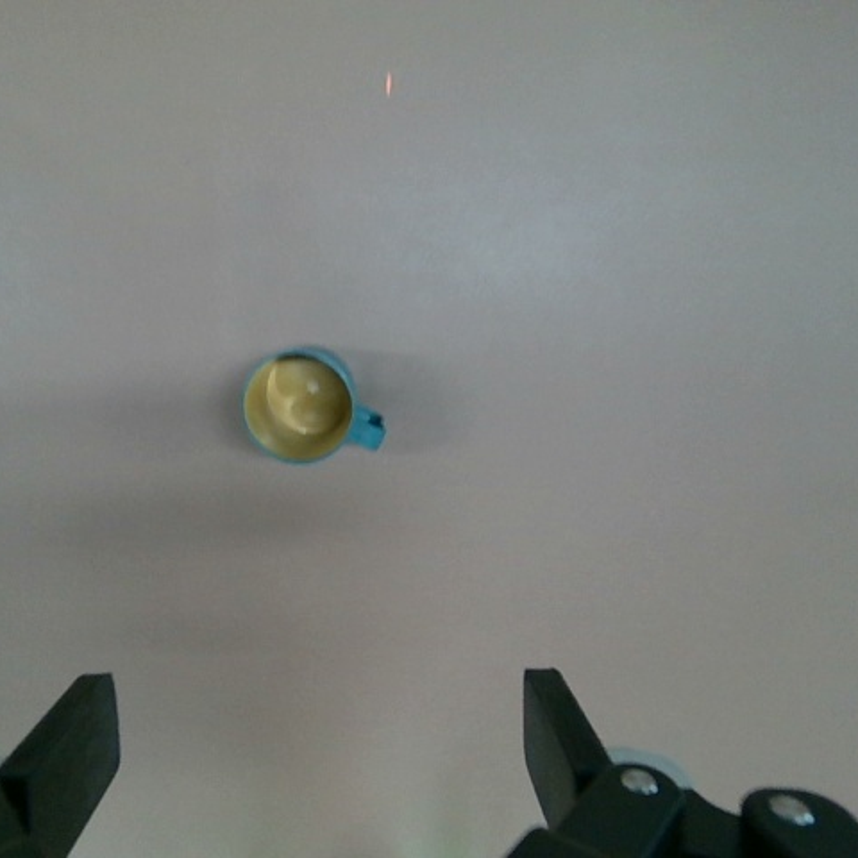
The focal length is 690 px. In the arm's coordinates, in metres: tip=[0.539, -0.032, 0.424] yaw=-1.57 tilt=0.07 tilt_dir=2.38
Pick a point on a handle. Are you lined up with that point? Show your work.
Handle: pixel (369, 429)
Spot straight below the gripper: (371, 425)
Error right in the picture ≈ -0.002 m
Error up in the picture ≈ -0.003 m
Picture right, in the arm's axes = (cos(yaw), sin(yaw)) = (cos(-1.57), sin(-1.57)) = (0.001, -1.000)
Picture up, in the arm's axes = (-sin(yaw), cos(yaw)) = (1.000, 0.001)
Move = error right × picture right + error up × picture up = -0.002 × (0.001, -1.000) + (-0.003) × (1.000, 0.001) = (-0.003, 0.002) m
New position = tip + move = (0.539, -0.032) + (-0.003, 0.002) = (0.536, -0.030) m
Distance to move = √((-0.003)² + 0.002²) = 0.004 m
Lined up (within 0.02 m)? 0.004 < 0.02, so yes
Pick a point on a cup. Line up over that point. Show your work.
Cup: pixel (304, 412)
Spot straight below the gripper: (371, 425)
Error right in the picture ≈ -0.055 m
Error up in the picture ≈ 0.009 m
Picture right, in the arm's axes = (cos(yaw), sin(yaw)) = (cos(-1.57), sin(-1.57)) = (0.001, -1.000)
Picture up, in the arm's axes = (-sin(yaw), cos(yaw)) = (1.000, 0.001)
Move = error right × picture right + error up × picture up = -0.055 × (0.001, -1.000) + 0.009 × (1.000, 0.001) = (0.009, 0.055) m
New position = tip + move = (0.539, -0.032) + (0.009, 0.055) = (0.548, 0.023) m
Distance to move = √(0.009² + 0.055²) = 0.056 m
Lined up already (within 0.02 m)? 0.056 ≥ 0.02, so no
